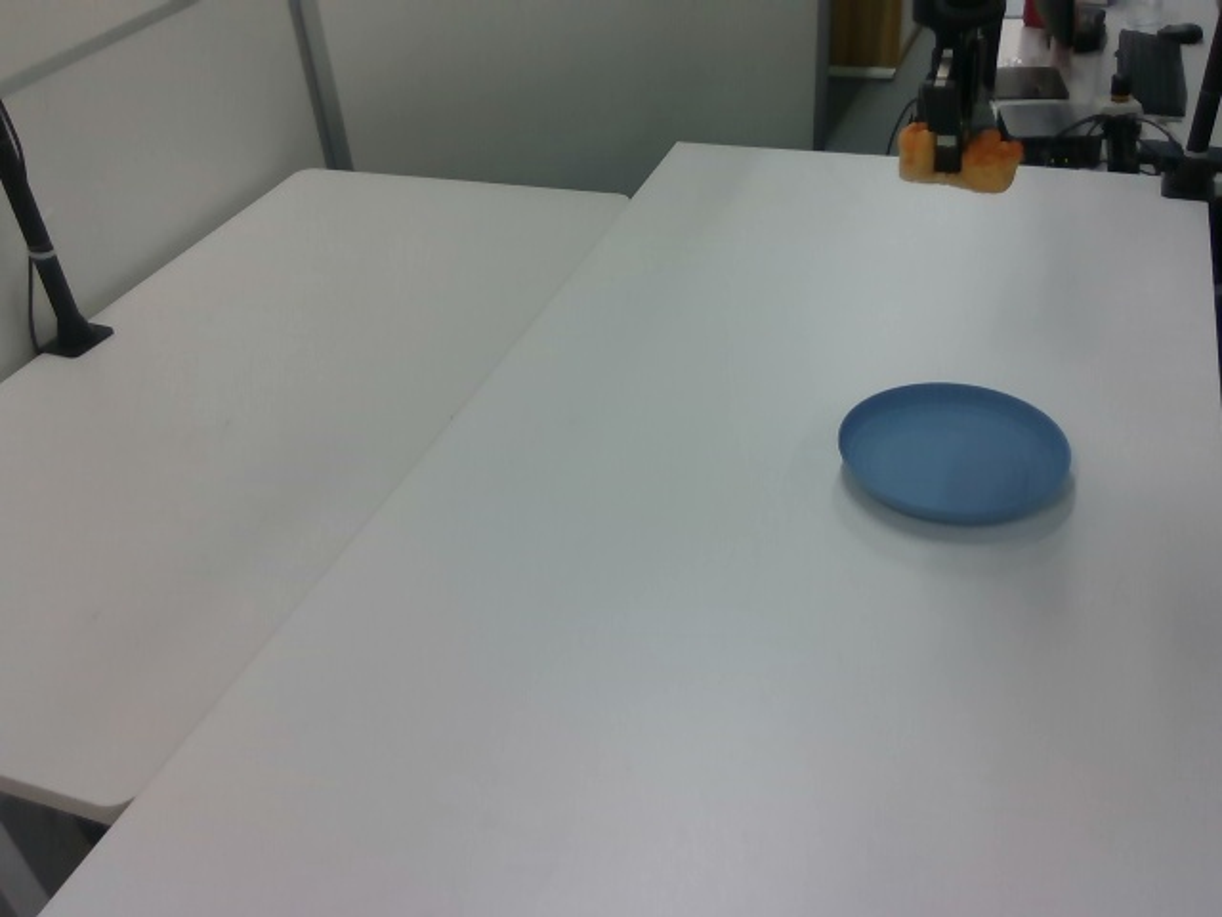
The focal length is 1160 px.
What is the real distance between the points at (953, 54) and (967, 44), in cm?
2.2
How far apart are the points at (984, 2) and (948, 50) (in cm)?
4.4
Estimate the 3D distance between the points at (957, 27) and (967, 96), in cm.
6.4
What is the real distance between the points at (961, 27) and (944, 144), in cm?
10.6
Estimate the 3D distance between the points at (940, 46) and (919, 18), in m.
0.03
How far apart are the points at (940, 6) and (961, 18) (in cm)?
1.9
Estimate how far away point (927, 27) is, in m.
0.95
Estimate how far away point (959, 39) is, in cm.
94.4
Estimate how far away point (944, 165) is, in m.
1.02
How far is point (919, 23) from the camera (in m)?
0.96
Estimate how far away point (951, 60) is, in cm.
95.4
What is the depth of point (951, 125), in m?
0.98
